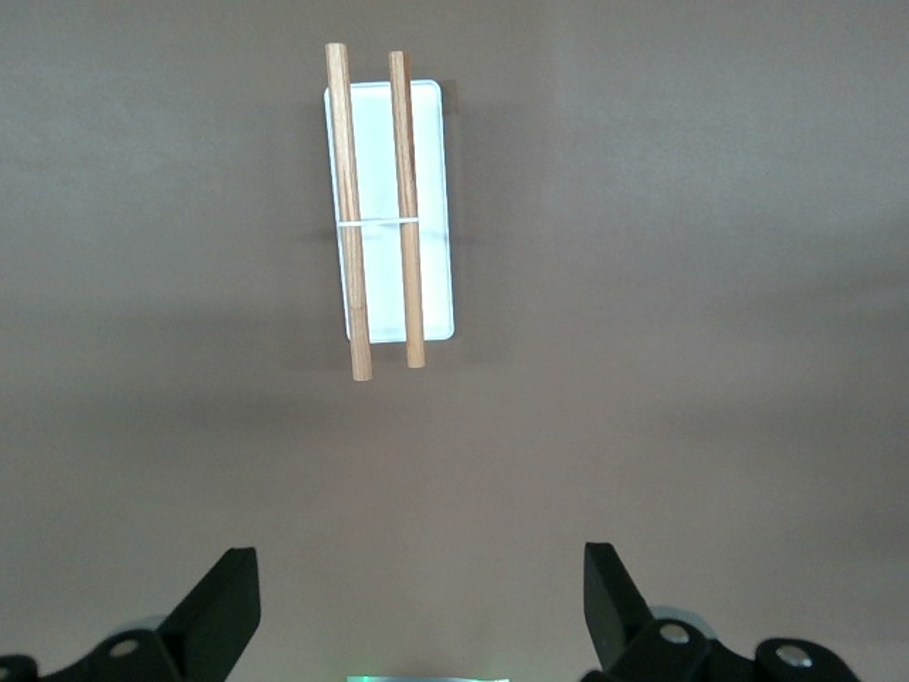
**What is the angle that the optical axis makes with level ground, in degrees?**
78°.

